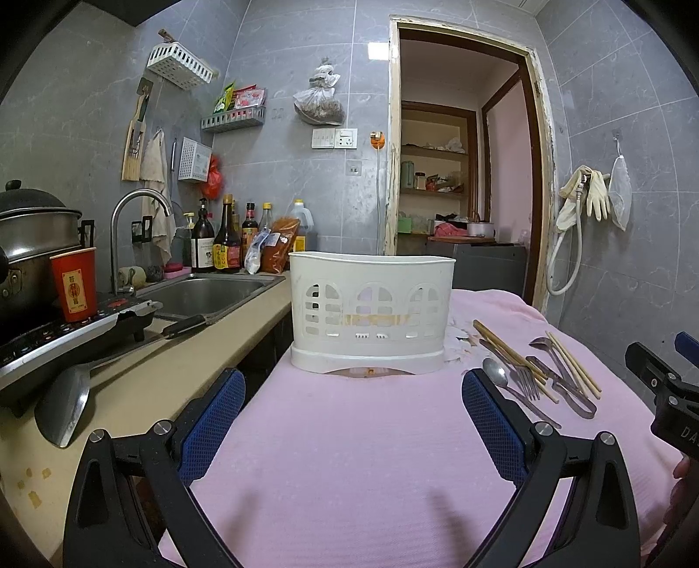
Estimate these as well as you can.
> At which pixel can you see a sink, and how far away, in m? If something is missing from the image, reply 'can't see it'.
(205,295), 0.769 m
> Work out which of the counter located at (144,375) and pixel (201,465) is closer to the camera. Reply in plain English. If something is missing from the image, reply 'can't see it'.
Looks like pixel (201,465).
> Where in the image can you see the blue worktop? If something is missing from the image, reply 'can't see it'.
can't see it
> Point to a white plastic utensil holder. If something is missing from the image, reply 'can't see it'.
(371,312)
